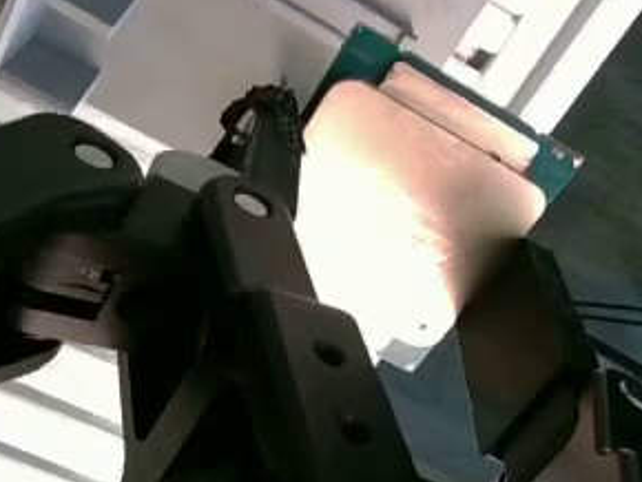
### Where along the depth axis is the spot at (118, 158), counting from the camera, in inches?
4.4 in

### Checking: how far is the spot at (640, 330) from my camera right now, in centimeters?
128.2 cm

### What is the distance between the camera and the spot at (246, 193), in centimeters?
11.6 cm

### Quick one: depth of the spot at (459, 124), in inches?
5.7 in

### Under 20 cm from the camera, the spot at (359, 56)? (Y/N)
Y

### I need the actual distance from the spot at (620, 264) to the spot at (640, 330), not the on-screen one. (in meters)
0.114 m

